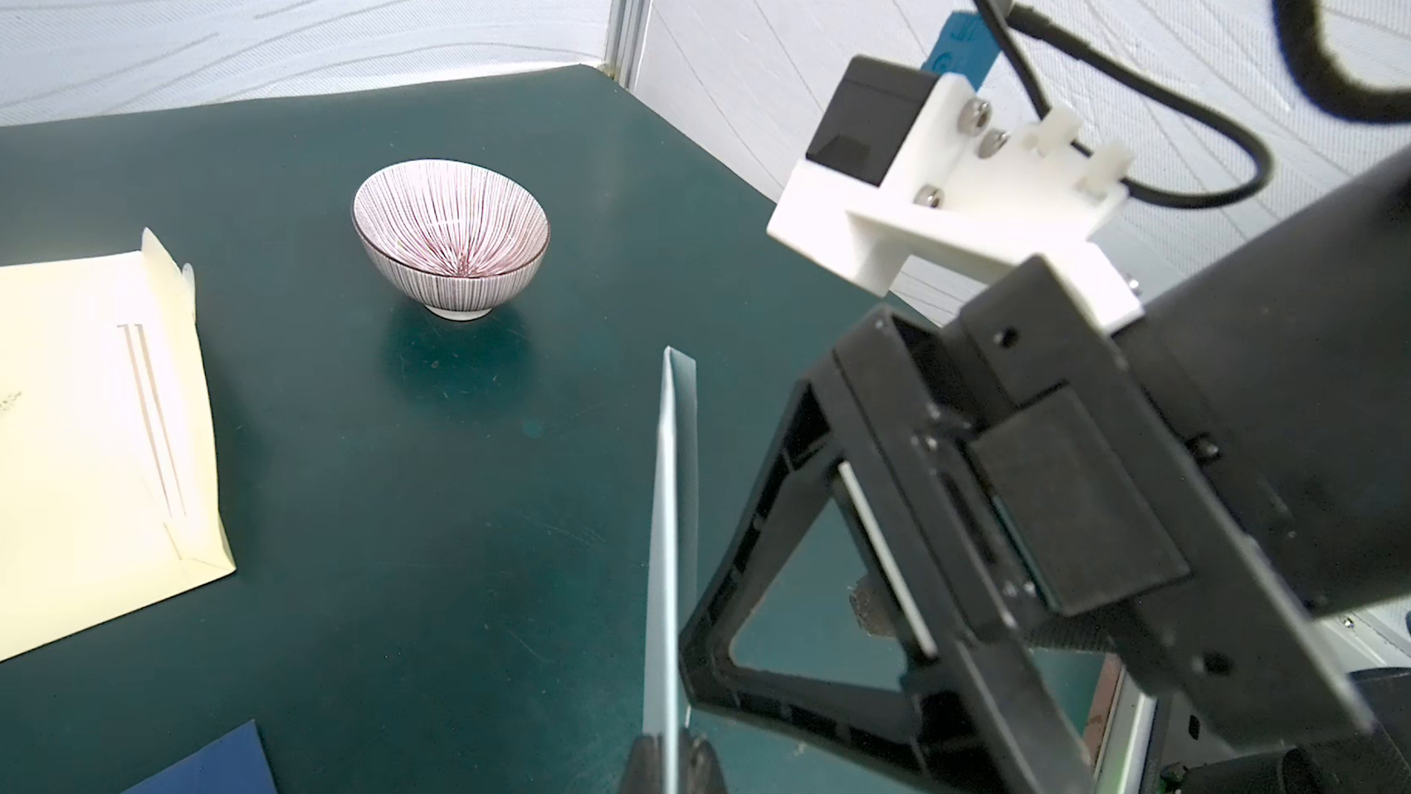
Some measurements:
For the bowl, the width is 11.3 centimeters.
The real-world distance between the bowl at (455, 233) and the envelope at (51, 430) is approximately 22.7 centimeters.
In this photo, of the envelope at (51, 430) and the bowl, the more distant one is the bowl.
